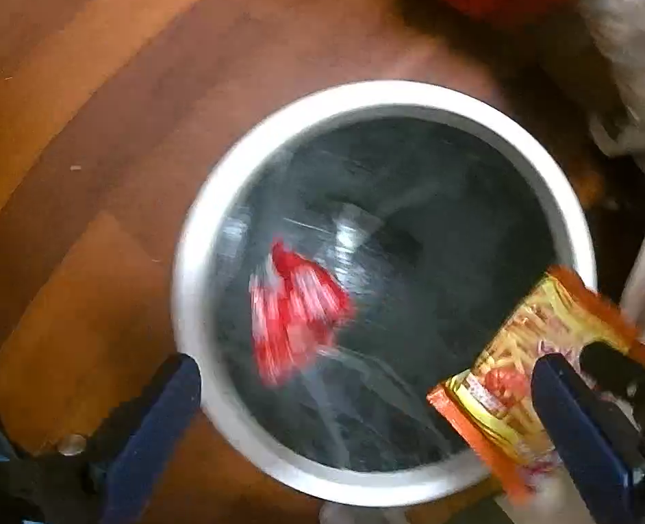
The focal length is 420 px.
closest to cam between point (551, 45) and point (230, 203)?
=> point (230, 203)
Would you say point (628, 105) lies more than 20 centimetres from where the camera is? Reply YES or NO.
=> YES
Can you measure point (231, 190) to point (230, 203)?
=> 0.6 centimetres
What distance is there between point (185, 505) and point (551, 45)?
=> 80.5 centimetres
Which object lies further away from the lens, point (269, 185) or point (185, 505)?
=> point (185, 505)
